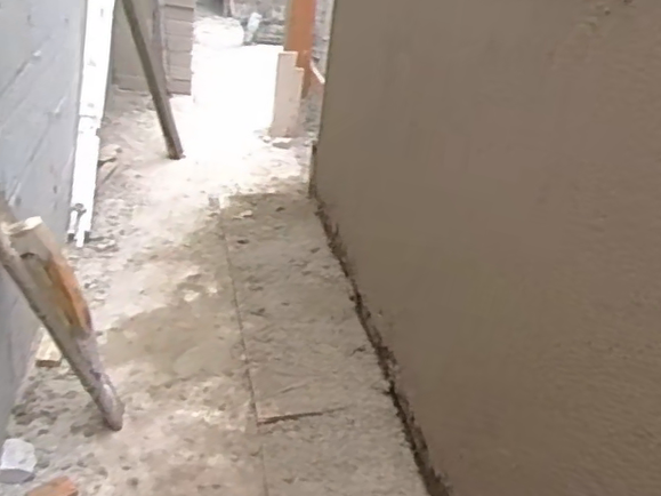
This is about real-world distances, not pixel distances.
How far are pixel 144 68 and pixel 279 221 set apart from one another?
3.335ft

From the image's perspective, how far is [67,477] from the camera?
3.975 ft

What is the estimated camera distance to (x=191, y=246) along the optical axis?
2.020 metres

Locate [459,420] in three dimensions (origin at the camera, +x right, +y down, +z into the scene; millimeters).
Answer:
(222, 297, 1134)

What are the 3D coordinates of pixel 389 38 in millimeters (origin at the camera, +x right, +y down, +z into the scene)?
(137, -485, 1517)

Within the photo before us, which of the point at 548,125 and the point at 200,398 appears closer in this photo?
the point at 548,125

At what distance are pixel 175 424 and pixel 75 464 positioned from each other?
210 millimetres

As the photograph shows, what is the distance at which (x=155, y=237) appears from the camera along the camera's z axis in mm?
2038

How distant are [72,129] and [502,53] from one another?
141.5cm

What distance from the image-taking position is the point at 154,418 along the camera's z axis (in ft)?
4.499

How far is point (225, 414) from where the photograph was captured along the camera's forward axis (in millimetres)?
1413

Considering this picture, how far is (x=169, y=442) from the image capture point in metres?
1.321

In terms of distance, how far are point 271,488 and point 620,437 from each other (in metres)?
0.708

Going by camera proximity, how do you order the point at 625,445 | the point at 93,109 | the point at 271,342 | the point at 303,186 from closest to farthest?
the point at 625,445
the point at 271,342
the point at 93,109
the point at 303,186

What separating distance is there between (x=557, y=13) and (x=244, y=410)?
39.23 inches

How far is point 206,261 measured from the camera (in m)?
1.932

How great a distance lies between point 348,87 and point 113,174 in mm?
972

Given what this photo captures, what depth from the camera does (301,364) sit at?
5.123 ft

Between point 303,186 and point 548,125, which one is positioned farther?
point 303,186

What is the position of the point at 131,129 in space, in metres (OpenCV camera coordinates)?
(-0.845, -0.502, 2.761)

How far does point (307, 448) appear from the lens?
52.41 inches

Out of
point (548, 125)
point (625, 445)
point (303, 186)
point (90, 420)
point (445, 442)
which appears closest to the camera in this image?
point (625, 445)

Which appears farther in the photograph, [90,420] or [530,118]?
[90,420]
